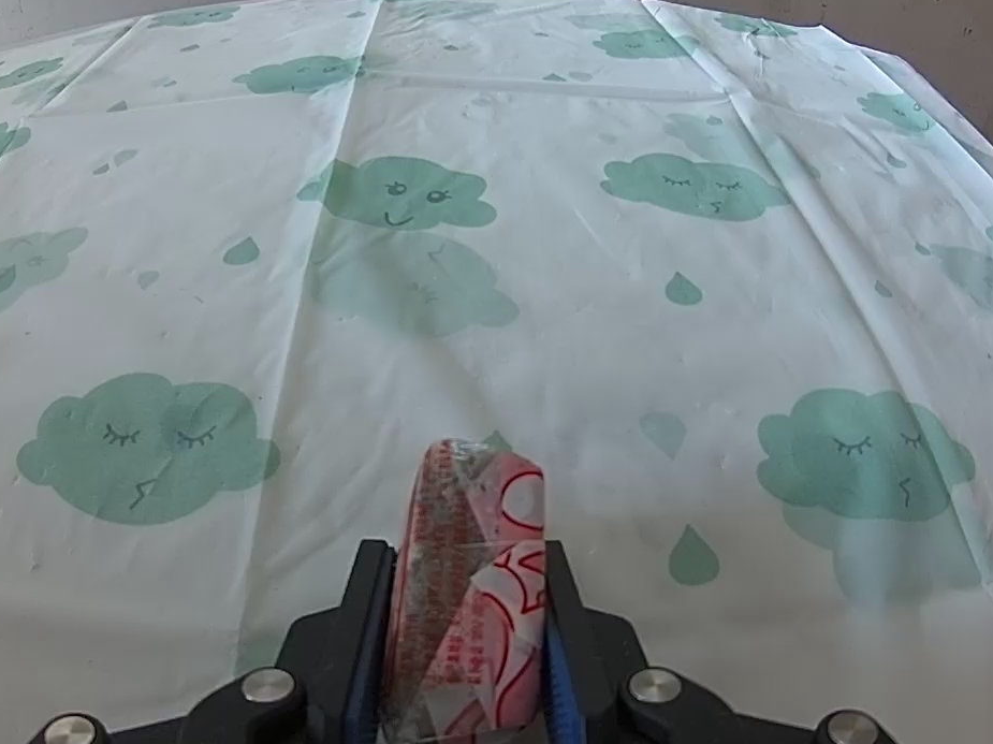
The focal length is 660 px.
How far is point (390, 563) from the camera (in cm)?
10.8
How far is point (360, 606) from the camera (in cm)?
9.3
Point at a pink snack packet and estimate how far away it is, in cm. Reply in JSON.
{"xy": [464, 650], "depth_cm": 8.9}
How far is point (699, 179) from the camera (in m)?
0.229
